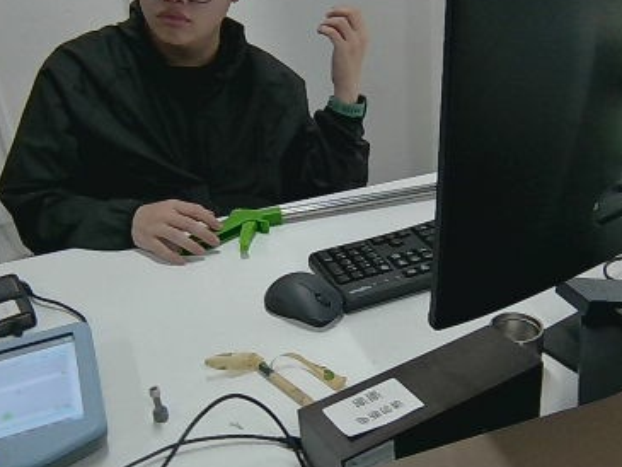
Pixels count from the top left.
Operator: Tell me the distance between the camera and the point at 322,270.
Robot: Along the camera's viewing axis, the point at 322,270 is 1.02 m out.
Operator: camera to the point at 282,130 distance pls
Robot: The camera is separated from the point at 282,130 by 1.38 m.
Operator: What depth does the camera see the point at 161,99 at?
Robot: The scene depth at the point at 161,99 is 1.32 m.
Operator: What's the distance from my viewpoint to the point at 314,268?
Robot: The depth of the point at 314,268 is 1.05 m.
